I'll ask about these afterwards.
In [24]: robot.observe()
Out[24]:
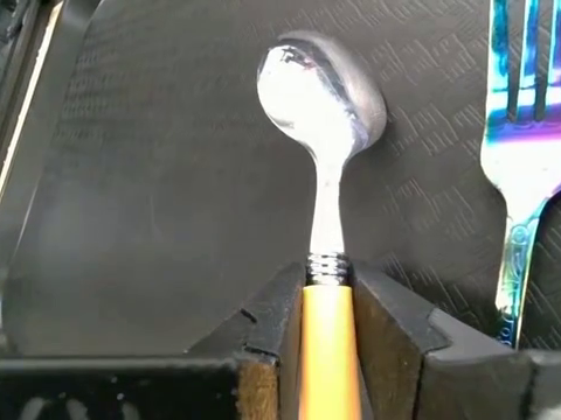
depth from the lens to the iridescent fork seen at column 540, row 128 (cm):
9.4
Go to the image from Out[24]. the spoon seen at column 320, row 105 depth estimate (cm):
10.9
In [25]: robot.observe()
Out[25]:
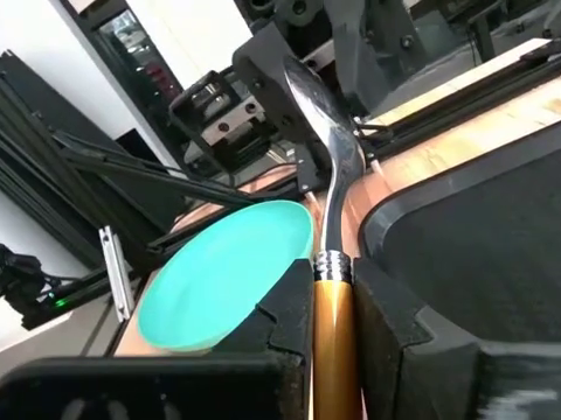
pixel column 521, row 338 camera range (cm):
25.4
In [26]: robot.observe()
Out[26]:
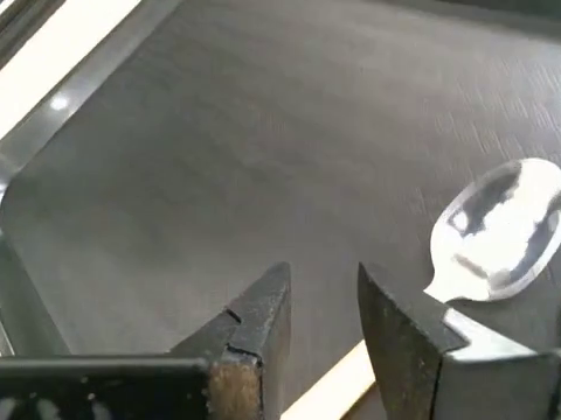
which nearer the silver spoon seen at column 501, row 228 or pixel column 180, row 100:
silver spoon seen at column 501, row 228
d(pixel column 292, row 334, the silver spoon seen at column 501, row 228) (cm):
10.6
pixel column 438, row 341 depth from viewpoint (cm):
6.1
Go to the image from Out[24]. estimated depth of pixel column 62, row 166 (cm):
31.5
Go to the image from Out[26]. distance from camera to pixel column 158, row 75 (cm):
33.0
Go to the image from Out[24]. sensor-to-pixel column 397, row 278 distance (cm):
11.2
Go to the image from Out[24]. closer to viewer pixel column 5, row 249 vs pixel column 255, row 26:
pixel column 255, row 26
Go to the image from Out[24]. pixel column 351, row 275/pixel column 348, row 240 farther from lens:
pixel column 348, row 240
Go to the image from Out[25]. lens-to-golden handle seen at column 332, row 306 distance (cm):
9.1
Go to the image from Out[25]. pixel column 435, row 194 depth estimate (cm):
42.0
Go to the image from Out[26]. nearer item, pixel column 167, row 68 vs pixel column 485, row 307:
pixel column 485, row 307
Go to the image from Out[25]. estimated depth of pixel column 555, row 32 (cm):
267.9
